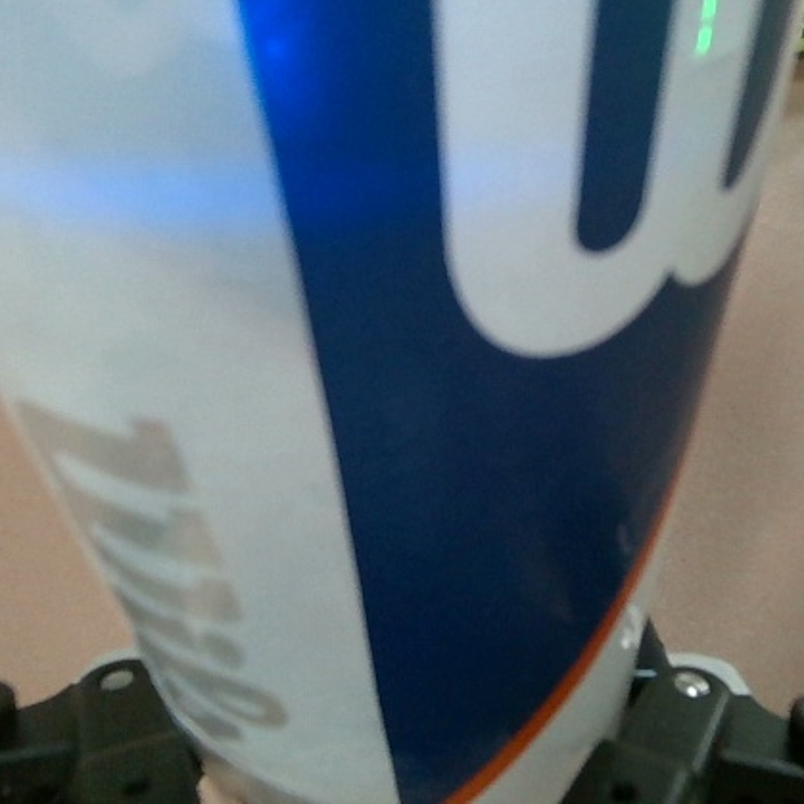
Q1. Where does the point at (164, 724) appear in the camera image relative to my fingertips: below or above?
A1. below

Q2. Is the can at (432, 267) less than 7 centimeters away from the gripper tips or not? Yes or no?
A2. no

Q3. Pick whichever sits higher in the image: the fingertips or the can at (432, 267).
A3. the can at (432, 267)

